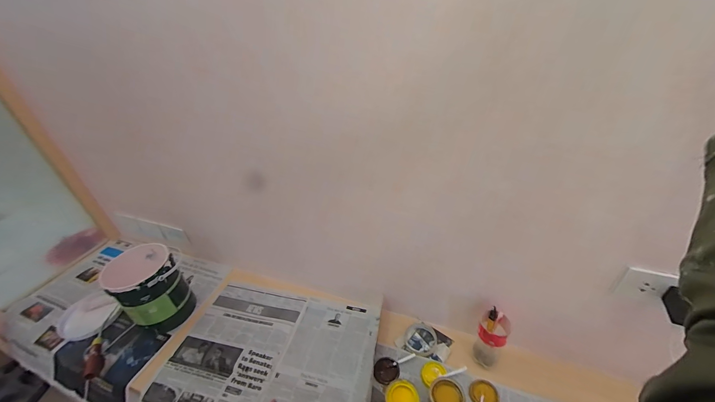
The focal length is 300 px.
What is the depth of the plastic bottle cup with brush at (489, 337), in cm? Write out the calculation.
Opposite edges: (503, 313), (477, 363)
Physical span across the line of sight ≈ 13.4 cm
Apparent span = √((503 − 477)² + (363 − 313)²) = 56 px
Distance = focal length × physical span ÷ apparent span = 300 × 13.4 ÷ 56 = 71.8 cm
